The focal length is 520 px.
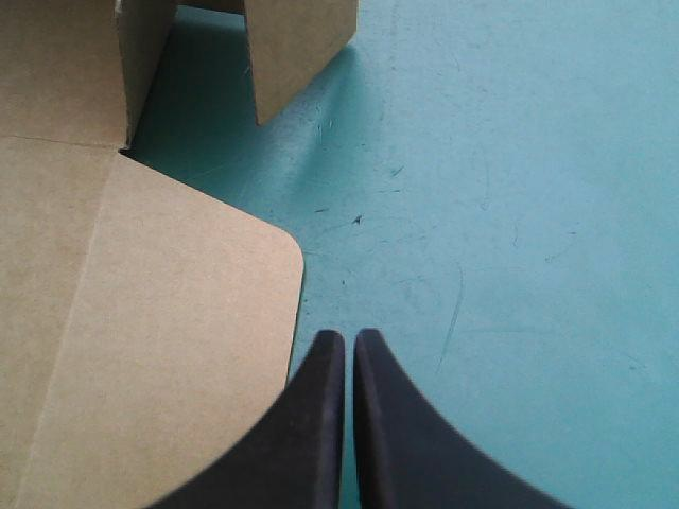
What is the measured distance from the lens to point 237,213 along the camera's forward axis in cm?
25.3

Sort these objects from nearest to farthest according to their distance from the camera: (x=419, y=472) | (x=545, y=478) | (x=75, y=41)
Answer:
(x=419, y=472)
(x=545, y=478)
(x=75, y=41)

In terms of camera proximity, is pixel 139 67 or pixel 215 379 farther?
pixel 139 67

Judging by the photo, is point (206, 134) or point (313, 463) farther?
point (206, 134)

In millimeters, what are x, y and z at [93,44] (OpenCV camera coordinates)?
(-130, -99, 282)

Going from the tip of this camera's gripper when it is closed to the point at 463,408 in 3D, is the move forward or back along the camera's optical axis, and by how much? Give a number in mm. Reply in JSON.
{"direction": "forward", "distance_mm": 98}

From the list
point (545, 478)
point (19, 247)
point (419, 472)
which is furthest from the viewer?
point (19, 247)

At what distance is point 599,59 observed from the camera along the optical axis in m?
0.284

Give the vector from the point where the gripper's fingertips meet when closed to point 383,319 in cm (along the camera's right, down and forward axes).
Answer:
(1.9, 0.8, 11.3)

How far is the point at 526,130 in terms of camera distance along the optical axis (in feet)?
0.883

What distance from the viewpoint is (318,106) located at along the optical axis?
0.907 feet

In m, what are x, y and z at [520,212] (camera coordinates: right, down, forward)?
(0.088, -0.008, 0.253)

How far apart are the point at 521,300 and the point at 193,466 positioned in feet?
0.510

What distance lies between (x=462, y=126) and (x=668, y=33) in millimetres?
130

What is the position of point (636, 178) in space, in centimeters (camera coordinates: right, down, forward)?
(14.5, -2.5, 25.8)

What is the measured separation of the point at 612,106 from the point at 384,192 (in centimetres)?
12.8

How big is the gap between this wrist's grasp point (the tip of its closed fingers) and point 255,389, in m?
0.113

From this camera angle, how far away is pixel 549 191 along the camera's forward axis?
0.257 m

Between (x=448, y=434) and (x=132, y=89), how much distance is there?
0.240 metres

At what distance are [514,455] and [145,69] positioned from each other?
0.814ft

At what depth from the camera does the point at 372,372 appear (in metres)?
0.097

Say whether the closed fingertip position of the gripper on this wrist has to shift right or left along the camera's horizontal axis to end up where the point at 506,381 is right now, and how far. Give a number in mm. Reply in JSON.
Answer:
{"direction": "right", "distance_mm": 70}

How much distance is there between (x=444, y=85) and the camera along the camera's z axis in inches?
11.02

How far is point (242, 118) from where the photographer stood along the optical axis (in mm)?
274

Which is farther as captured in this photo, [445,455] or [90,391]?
[90,391]

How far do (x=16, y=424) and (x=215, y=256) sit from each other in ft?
0.339

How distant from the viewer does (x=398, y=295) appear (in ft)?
0.784
